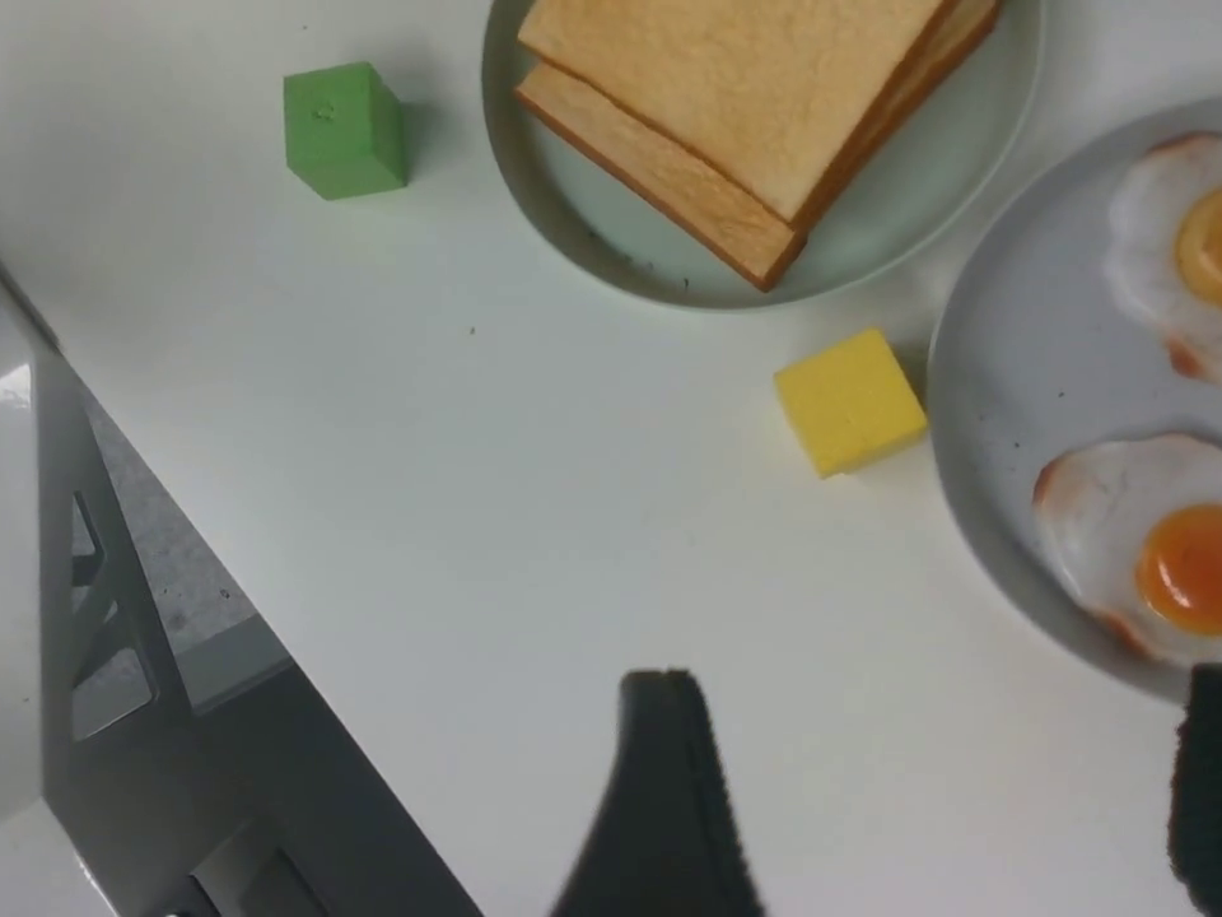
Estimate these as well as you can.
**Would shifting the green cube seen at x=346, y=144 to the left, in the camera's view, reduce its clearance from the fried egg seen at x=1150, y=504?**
no

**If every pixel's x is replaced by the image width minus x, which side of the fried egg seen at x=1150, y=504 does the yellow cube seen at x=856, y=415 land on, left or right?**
right

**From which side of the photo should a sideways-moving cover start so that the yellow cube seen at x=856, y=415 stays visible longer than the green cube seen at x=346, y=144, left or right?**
left

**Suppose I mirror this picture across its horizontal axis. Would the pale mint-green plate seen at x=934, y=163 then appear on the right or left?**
right

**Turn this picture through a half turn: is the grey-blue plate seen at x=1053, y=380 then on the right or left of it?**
left

